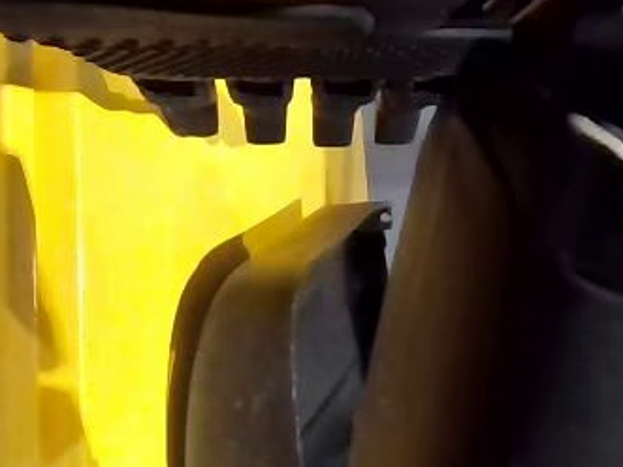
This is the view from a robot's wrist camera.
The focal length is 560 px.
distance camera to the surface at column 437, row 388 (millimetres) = 62
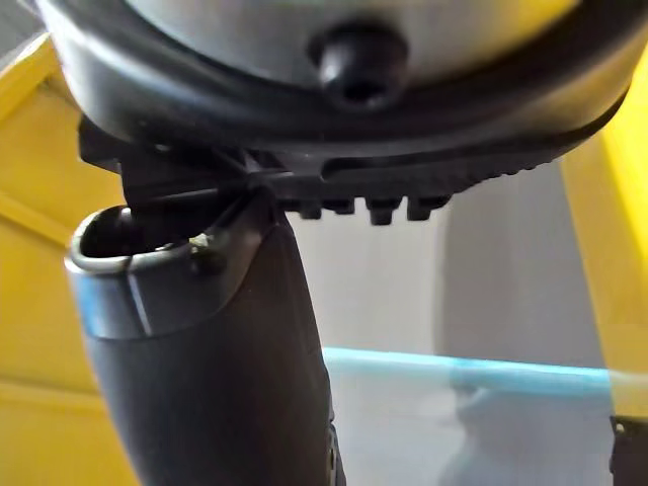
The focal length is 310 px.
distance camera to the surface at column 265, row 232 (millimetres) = 66
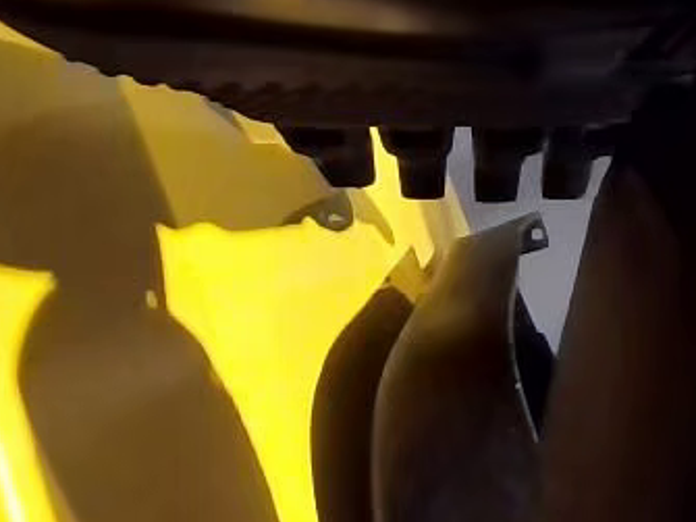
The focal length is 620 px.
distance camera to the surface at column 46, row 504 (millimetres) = 88
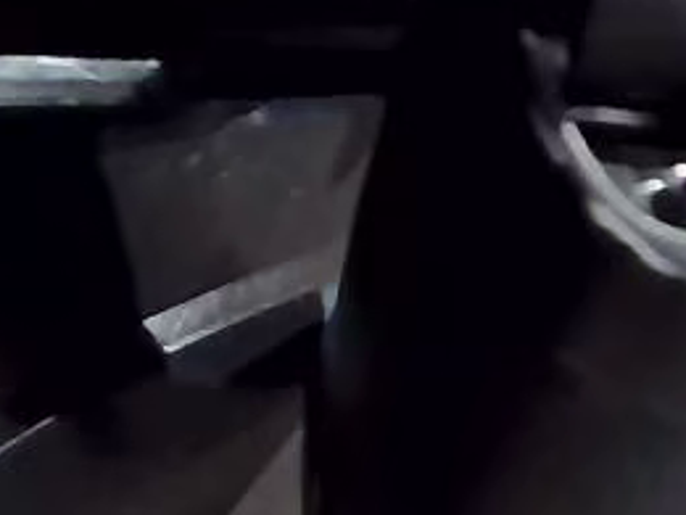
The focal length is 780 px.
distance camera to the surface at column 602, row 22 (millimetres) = 53
